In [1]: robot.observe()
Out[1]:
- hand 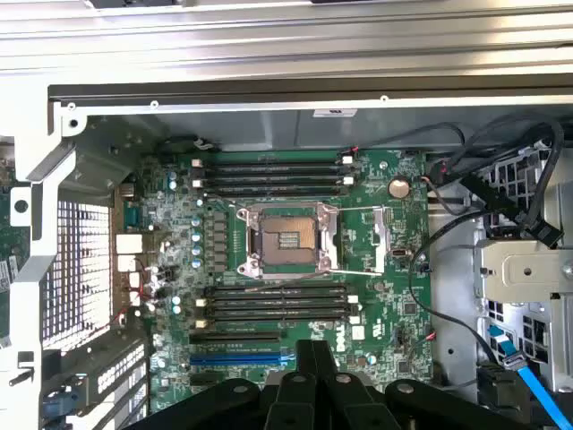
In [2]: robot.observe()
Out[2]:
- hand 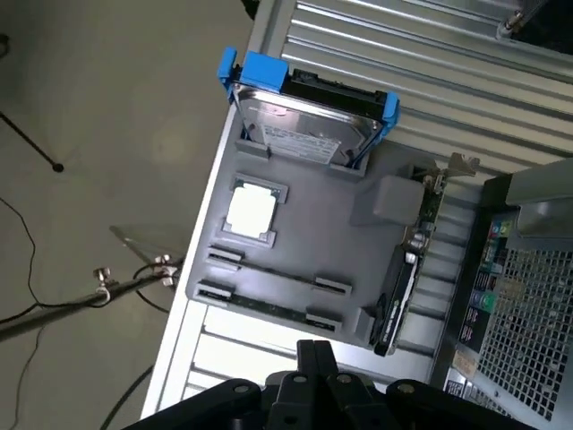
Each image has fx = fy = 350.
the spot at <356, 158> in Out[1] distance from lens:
14.2 inches
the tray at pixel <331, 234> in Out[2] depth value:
14.2 inches
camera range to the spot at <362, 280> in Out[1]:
14.0 inches
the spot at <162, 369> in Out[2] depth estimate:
14.3 inches
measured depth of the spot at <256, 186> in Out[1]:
14.1 inches
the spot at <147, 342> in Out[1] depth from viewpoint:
13.8 inches
